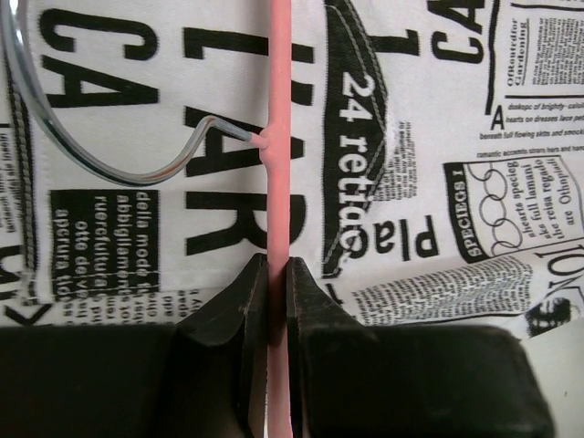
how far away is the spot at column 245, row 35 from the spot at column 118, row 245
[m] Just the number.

0.099

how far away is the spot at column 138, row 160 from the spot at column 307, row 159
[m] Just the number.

0.071

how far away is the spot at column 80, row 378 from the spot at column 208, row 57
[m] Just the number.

0.138

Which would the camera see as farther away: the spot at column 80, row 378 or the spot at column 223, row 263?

spot at column 223, row 263

